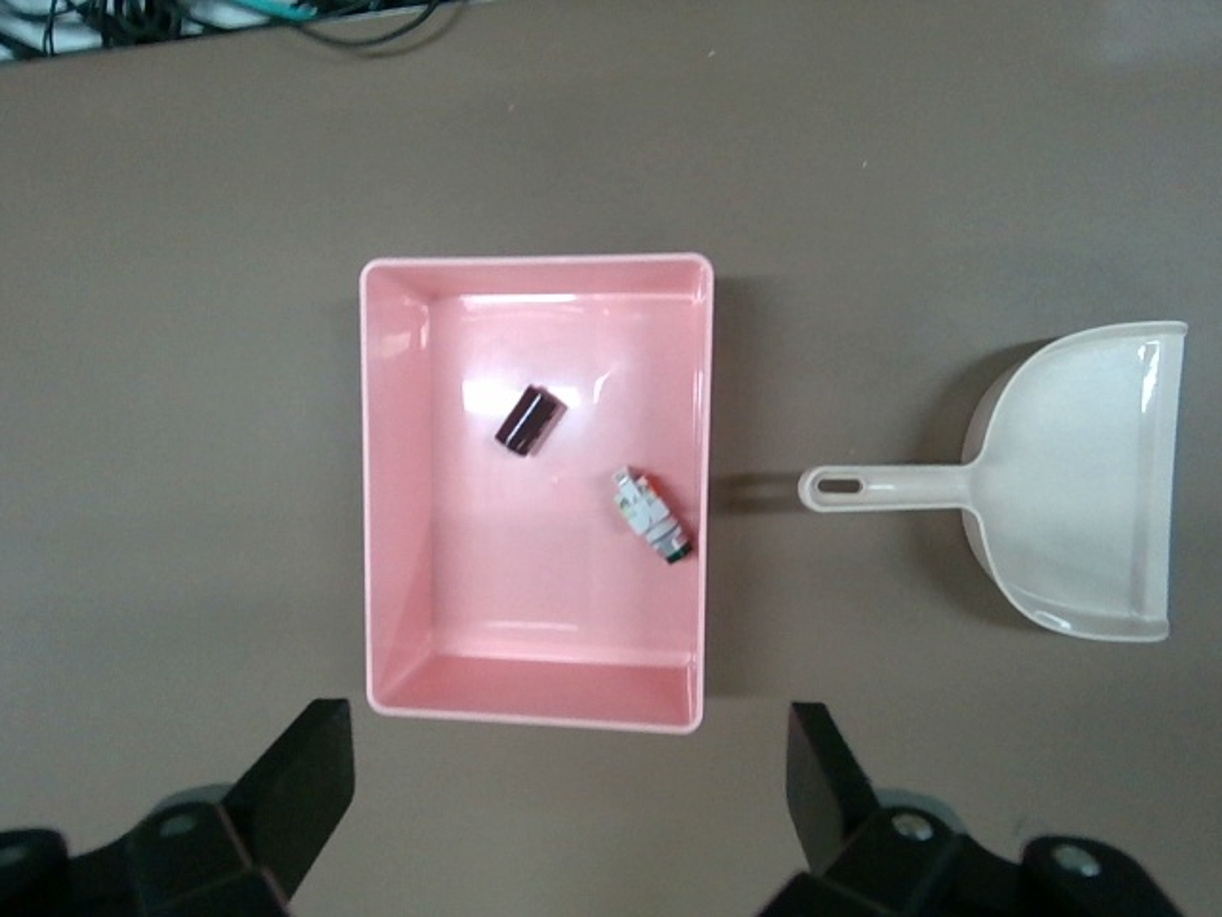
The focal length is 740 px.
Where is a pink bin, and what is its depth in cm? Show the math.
Pixel: (520, 606)
Edge pixels: (365, 493), (705, 493)
Size in pixels = 705 - 365 = 340 px
Actual size ≈ 25.9 cm
Depth = focal length · actual size / size in pixels = 740 · 25.9 / 340 = 56.4 cm
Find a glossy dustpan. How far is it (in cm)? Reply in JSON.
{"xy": [1058, 488], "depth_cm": 55.6}
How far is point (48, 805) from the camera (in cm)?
68.1
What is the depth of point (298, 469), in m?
0.631
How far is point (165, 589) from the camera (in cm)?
65.3
